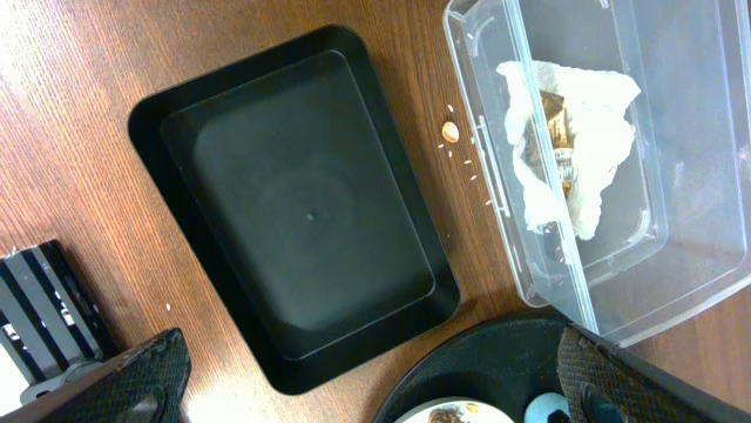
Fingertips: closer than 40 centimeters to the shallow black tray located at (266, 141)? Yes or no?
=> Yes.
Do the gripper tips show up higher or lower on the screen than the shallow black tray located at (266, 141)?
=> Lower.
